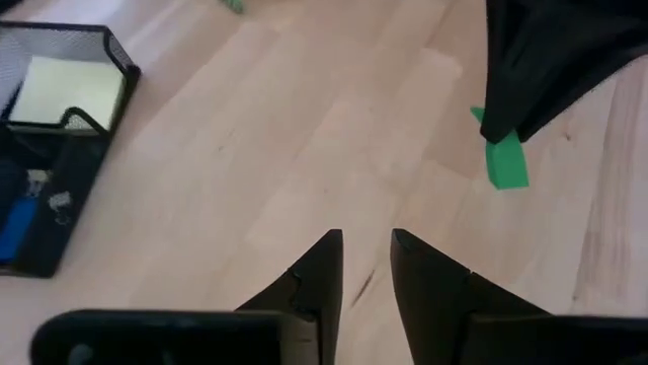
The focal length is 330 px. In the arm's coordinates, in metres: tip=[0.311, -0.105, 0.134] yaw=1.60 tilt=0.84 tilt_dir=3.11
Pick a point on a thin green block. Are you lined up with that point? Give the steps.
Thin green block: pixel (504, 153)
Spot straight below the gripper: (328, 306)
Error right in the image ≈ 0.086 m
Error up in the image ≈ 0.062 m
Image right, in the arm's axes = (cos(yaw), sin(yaw)) = (cos(1.60), sin(1.60)) = (-0.029, 1.000)
Image up, in the arm's axes = (-sin(yaw), cos(yaw)) = (-1.000, -0.029)
Move = error right · image right + error up · image up = 0.086 · (-0.029, 1.000) + 0.062 · (-1.000, -0.029) = (-0.064, 0.084) m
Goal = tip + move = (0.311, -0.105) + (-0.064, 0.084) = (0.247, -0.021) m
Distance to move = √((-0.064)² + 0.084²) = 0.106 m
Lined up (within 0.02 m)? 0.106 ≥ 0.02, so no
